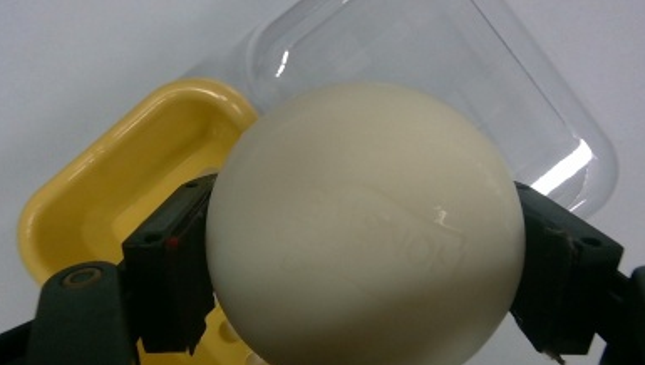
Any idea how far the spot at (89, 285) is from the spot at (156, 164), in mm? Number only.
89
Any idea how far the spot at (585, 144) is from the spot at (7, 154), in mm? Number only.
250
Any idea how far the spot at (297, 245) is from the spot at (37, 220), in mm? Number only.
105
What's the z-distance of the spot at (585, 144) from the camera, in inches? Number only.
6.0
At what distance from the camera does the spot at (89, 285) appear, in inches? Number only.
2.4
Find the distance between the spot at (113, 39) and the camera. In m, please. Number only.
0.155
